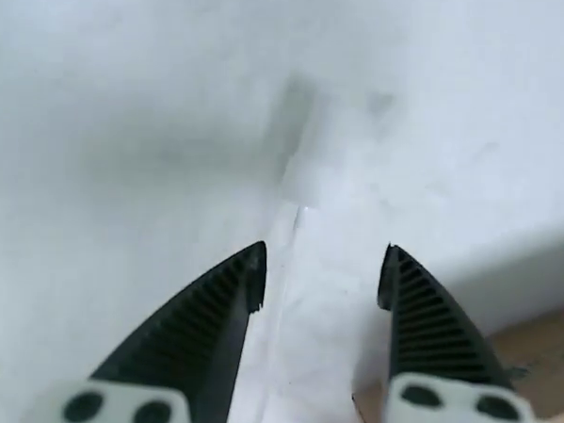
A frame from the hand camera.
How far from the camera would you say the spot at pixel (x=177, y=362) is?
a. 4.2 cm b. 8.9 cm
b. 8.9 cm
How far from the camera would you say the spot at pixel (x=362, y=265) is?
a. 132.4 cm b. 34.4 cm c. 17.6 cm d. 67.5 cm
c. 17.6 cm
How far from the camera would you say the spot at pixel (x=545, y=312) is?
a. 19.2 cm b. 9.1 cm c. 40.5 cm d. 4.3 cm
a. 19.2 cm
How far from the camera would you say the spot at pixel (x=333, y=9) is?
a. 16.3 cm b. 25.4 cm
a. 16.3 cm
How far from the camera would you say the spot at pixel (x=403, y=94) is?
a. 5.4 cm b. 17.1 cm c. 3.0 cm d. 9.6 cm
b. 17.1 cm
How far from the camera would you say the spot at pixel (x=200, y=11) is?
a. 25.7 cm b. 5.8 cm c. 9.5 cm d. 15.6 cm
d. 15.6 cm
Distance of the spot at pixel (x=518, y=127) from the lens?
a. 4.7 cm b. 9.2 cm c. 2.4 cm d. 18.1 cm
d. 18.1 cm
